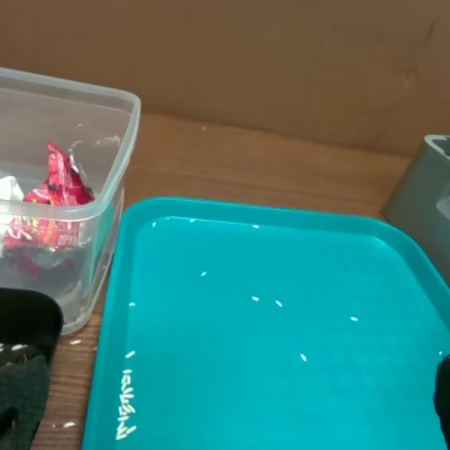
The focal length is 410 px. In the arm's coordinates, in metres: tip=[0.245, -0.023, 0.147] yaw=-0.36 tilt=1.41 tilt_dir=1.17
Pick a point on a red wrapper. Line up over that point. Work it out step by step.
Red wrapper: at (40, 239)
Where the gripper would land: below the picture
Gap right in the picture ≈ -0.097 m
Gap up in the picture ≈ 0.123 m
Picture right, in the arm's axes = (cos(yaw), sin(yaw)) = (cos(-0.36), sin(-0.36)) = (0.936, -0.352)
Picture up, in the arm's axes = (-sin(yaw), cos(yaw)) = (0.352, 0.936)
Move = gap right * picture right + gap up * picture up = -0.097 * (0.936, -0.352) + 0.123 * (0.352, 0.936) = (-0.047, 0.149) m
Target = tip + move = (0.245, -0.023) + (-0.047, 0.149) = (0.198, 0.126) m
Distance to move = sqrt((-0.047)^2 + 0.149^2) = 0.156 m
Lined up to begin with (within 0.02 m)? 0.156 >= 0.02, so no
